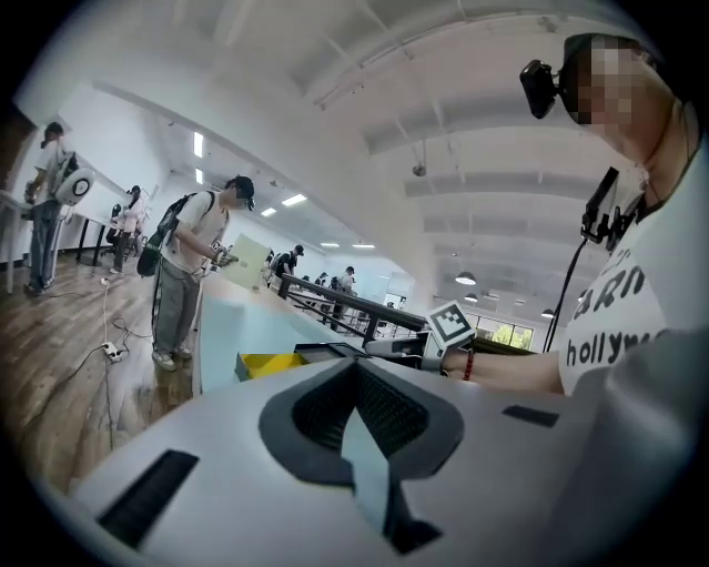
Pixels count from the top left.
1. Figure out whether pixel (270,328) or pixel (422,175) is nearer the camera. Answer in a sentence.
When pixel (422,175) and pixel (270,328) are compared by distance to the camera, the closer is pixel (270,328).
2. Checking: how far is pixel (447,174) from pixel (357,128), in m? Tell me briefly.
As the crow flies, pixel (447,174) to pixel (357,128) is 1.8 m.
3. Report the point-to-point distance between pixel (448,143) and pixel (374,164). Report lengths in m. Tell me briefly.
The distance of pixel (448,143) from pixel (374,164) is about 1.4 m.
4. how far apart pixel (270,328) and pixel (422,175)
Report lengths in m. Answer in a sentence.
A straight line from pixel (270,328) to pixel (422,175) would be 2.5 m long.
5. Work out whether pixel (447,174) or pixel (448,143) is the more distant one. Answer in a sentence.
Measured from the camera, the farther of pixel (447,174) and pixel (448,143) is pixel (447,174).
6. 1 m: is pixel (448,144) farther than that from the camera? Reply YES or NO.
YES
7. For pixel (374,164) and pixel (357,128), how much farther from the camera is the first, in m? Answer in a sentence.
The depth gap between pixel (357,128) and the farther pixel (374,164) is 0.5 m.
